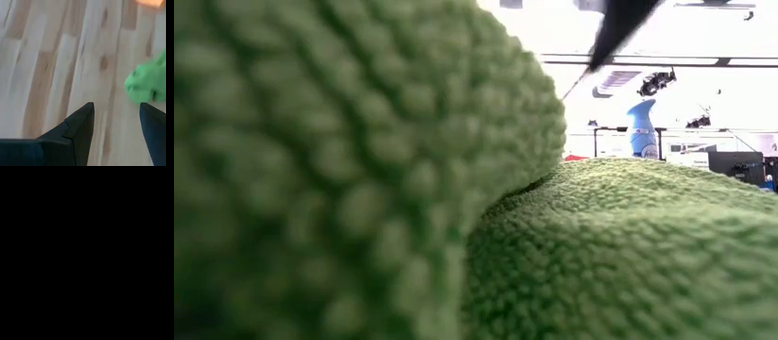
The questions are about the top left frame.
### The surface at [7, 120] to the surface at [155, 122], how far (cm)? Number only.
33.4

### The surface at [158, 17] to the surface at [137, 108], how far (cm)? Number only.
24.6

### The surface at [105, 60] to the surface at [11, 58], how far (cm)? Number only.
21.1

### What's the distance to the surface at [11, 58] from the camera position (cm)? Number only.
36.3

